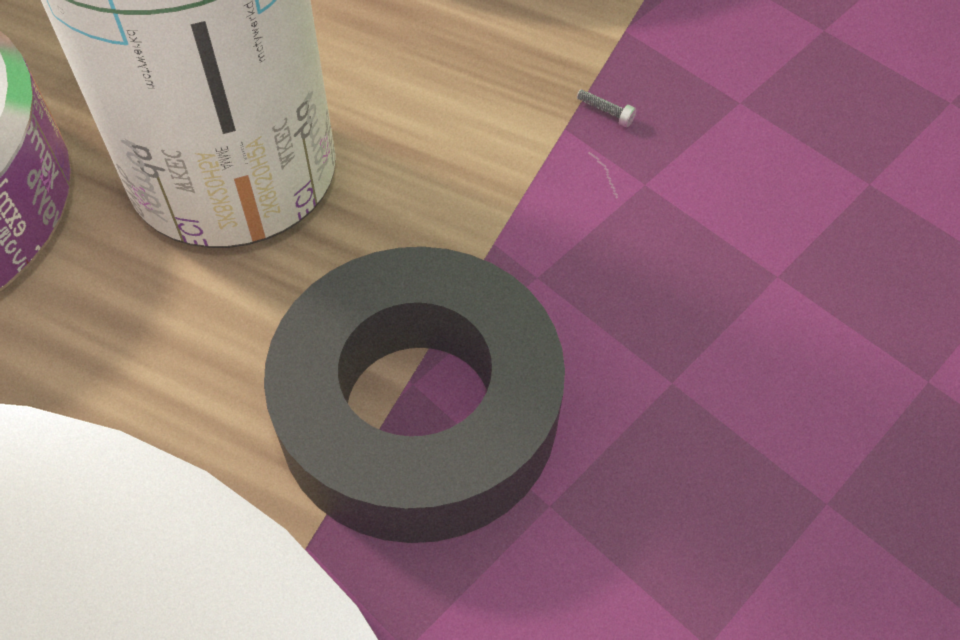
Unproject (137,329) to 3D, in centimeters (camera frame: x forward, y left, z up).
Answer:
(23.0, 8.0, -0.2)

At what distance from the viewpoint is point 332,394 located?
20.0cm

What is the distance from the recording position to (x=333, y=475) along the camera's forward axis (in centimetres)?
19.0

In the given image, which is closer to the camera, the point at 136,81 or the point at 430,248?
the point at 136,81

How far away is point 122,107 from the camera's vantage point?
20.1cm

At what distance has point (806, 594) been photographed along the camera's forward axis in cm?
19.9

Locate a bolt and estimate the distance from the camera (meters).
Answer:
(609, 107), 0.266 meters

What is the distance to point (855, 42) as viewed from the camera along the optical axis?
0.941ft

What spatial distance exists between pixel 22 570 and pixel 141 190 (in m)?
0.09

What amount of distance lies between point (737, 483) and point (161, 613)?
0.393ft

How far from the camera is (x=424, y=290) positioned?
8.43 inches

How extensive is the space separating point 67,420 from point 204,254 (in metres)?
0.06

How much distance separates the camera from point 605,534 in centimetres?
20.5

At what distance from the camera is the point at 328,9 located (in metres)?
0.29

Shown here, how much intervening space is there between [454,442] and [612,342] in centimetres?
5.4

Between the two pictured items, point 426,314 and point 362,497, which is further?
point 426,314

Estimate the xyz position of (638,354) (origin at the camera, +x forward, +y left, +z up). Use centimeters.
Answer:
(22.9, -3.7, -0.8)

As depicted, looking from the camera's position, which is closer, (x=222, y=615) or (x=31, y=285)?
(x=222, y=615)
